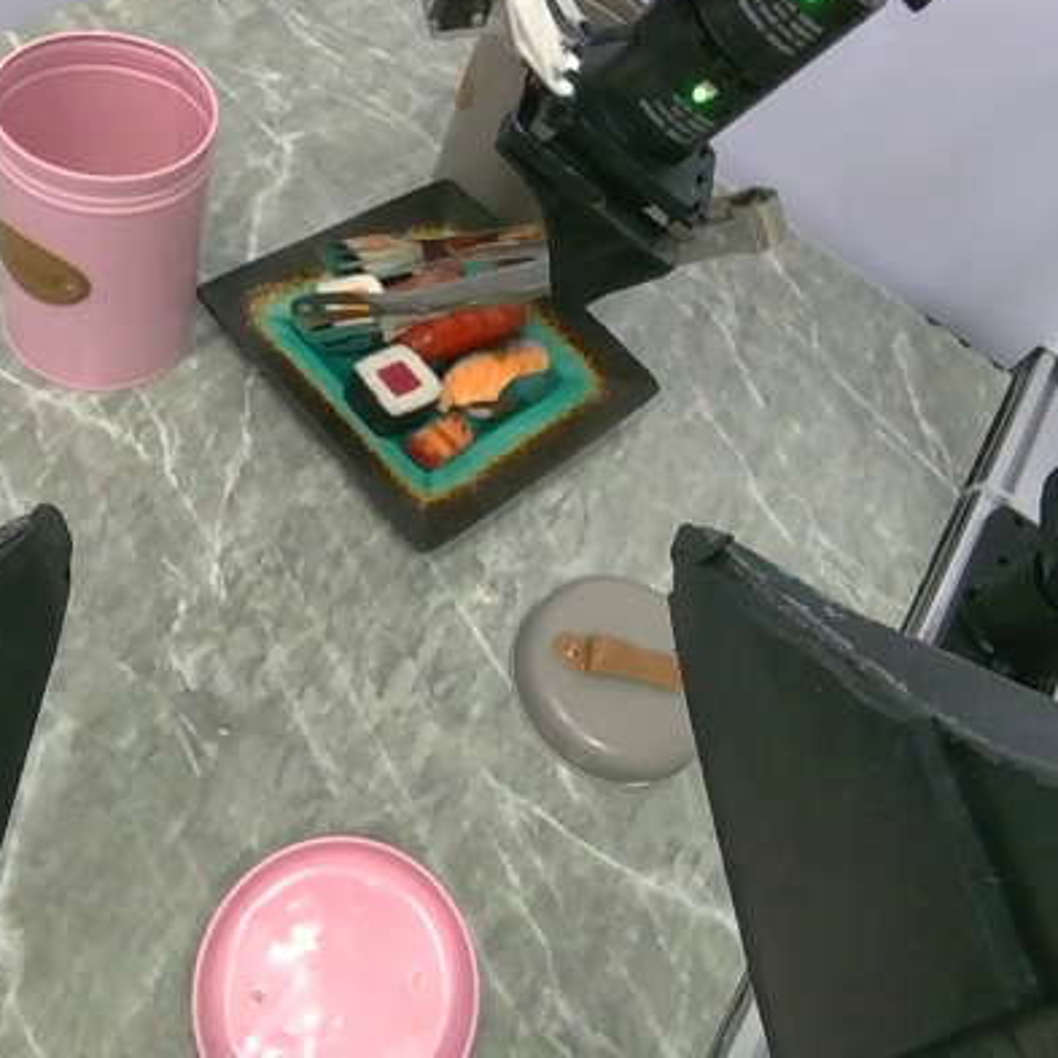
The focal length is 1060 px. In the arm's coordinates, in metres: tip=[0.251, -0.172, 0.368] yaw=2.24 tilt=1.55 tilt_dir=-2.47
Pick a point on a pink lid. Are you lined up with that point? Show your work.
Pink lid: at (337, 951)
Where the gripper would land if lowered vertically: (196, 983)
Gap right in the picture ≈ 0.056 m
Gap up in the picture ≈ 0.017 m
Picture right, in the arm's axes = (cos(yaw), sin(yaw)) = (cos(2.24), sin(2.24)) = (-0.620, 0.784)
Picture up, in the arm's axes = (-sin(yaw), cos(yaw)) = (-0.784, -0.620)
Move = gap right * picture right + gap up * picture up = 0.056 * (-0.620, 0.784) + 0.017 * (-0.784, -0.620) = (-0.048, 0.033) m
Goal = tip + move = (0.251, -0.172) + (-0.048, 0.033) = (0.203, -0.139) m
Length of the move = sqrt((-0.048)^2 + 0.033^2) = 0.058 m
Lined up (within 0.02 m)? 0.058 >= 0.02, so no
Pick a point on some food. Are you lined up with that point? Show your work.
Food: at (445, 437)
Where the gripper would land if lowered vertically: (196, 983)
Gap right in the picture ≈ 0.098 m
Gap up in the picture ≈ 0.277 m
Picture right, in the arm's axes = (cos(yaw), sin(yaw)) = (cos(2.24), sin(2.24)) = (-0.620, 0.784)
Picture up, in the arm's axes = (-sin(yaw), cos(yaw)) = (-0.784, -0.620)
Move = gap right * picture right + gap up * picture up = 0.098 * (-0.620, 0.784) + 0.277 * (-0.784, -0.620) = (-0.278, -0.095) m
Goal = tip + move = (0.251, -0.172) + (-0.278, -0.095) = (-0.027, -0.267) m
Length of the move = sqrt((-0.278)^2 + (-0.095)^2) = 0.294 m
Lined up (within 0.02 m)? 0.294 >= 0.02, so no
